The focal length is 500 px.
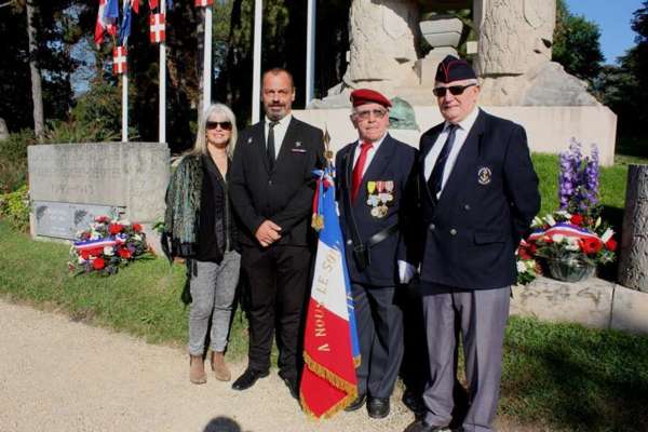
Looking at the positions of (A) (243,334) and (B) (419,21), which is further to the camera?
(B) (419,21)

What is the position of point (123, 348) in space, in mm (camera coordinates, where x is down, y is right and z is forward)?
(1108, -1678, 4215)

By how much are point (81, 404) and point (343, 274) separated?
76.2 inches

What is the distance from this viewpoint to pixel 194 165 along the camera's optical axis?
342 centimetres

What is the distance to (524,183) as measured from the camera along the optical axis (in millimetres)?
2381

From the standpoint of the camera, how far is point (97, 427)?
3020 mm

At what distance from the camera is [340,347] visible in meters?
2.99

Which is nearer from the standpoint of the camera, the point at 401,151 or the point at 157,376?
the point at 401,151

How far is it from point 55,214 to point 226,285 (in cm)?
479

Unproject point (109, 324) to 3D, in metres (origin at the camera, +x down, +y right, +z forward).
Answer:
(1.02, -2.01, 4.71)

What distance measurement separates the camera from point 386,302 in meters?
2.94

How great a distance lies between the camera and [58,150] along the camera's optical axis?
7094 millimetres

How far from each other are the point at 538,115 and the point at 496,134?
20.4 ft

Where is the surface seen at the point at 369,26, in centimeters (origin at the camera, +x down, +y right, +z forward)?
(-395, 96, 1050)

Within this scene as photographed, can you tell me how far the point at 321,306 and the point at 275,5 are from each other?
62.4ft

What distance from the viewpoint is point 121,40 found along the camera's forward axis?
41.8ft

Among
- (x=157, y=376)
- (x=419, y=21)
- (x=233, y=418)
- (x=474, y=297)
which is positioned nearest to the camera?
(x=474, y=297)

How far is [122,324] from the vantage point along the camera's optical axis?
183 inches

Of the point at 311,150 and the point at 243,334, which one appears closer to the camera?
the point at 311,150

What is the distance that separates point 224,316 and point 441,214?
1807 millimetres

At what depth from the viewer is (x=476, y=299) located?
253 centimetres

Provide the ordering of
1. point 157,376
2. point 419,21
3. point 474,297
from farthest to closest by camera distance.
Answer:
point 419,21, point 157,376, point 474,297

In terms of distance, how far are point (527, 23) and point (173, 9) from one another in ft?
49.4
